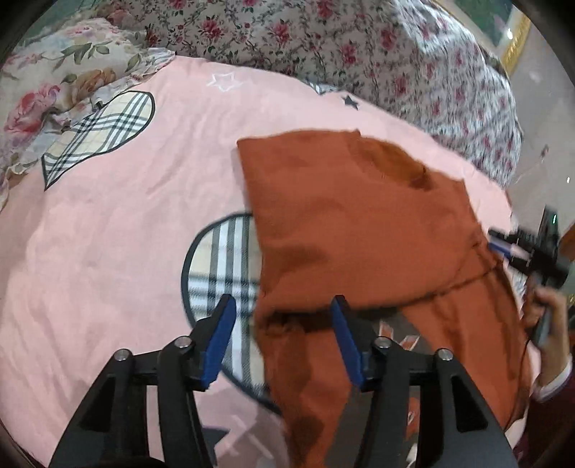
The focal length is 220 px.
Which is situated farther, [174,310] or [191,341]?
[174,310]

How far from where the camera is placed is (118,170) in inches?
6.98

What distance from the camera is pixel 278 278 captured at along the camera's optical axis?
0.160m

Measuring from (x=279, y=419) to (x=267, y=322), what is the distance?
0.074 m

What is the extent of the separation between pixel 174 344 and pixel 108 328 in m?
0.094

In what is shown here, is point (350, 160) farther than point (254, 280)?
Yes

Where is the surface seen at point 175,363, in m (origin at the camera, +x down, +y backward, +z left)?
(0.043, -0.061, 0.038)

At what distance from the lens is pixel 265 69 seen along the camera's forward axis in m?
0.366

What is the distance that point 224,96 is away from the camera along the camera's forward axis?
281 mm

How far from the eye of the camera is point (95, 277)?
0.123m

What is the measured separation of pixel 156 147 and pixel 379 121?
0.417m

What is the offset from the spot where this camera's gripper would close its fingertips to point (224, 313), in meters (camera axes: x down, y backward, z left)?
(0.001, 0.030, 0.028)

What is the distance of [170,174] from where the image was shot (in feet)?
0.639

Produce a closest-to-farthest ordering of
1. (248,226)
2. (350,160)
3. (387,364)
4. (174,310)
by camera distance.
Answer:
1. (387,364)
2. (174,310)
3. (248,226)
4. (350,160)

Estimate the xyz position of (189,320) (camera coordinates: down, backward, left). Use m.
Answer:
(0.056, -0.137, 0.065)

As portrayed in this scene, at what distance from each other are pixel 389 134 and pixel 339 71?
7.02 inches

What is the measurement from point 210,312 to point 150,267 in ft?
0.191

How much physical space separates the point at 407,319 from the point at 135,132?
37.9 cm

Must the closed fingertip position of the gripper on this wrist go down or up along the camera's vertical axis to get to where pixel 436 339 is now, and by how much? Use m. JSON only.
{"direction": "down", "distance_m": 0.079}

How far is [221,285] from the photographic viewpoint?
0.158 m

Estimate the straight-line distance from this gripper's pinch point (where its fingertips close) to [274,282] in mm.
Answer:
29

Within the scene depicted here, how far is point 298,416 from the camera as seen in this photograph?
0.382 feet

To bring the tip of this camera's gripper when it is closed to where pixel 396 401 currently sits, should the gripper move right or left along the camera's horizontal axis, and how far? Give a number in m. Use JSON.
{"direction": "right", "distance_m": 0.033}

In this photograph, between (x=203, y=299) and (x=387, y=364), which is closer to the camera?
(x=387, y=364)

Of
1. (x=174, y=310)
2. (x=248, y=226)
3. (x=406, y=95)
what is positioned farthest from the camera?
(x=406, y=95)

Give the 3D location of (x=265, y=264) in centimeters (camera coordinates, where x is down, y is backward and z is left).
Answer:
(1.8, -16.4, 1.4)

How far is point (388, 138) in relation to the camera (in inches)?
14.41
